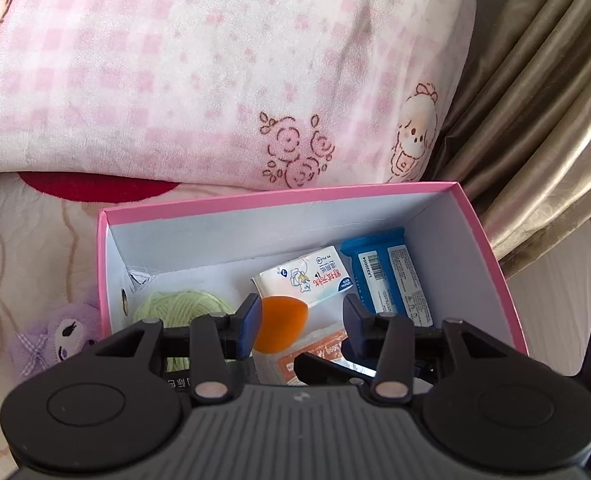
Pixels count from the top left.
(1) Which one is more distant from the lens: the beige curtain at pixel (544, 120) or the pink box at pixel (281, 200)?
A: the pink box
B: the beige curtain
Solution: B
(2) Say which is nearer to the lens: the pink checked pillow at pixel (215, 78) or the green yarn ball at pixel (182, 307).
A: the pink checked pillow
B: the green yarn ball
Solution: B
(3) How far is the spot at (272, 341) from me, looking through this camera?
A: 380 mm
B: 202 mm
C: 715 mm
D: 1344 mm
Solution: B
(4) How far away does the blue packet at pixel (388, 276) sit from the point where this was shot?
A: 466 mm
B: 284 mm
C: 763 mm
Solution: B
(5) What's the camera's distance to the orange egg-shaped sponge at pixel (281, 325)?
A: 203 mm
B: 1899 mm
C: 428 mm
D: 901 mm
Solution: A
(6) How much distance lies between the blue packet at pixel (388, 276) and the pink checked pillow at pixel (215, 78), point to point?
A: 148 mm
B: 233 mm
Solution: B
(7) Is the spot at (144, 314) in front of the spot at (237, 173), as seen from the camera?
A: Yes
B: No
Solution: A
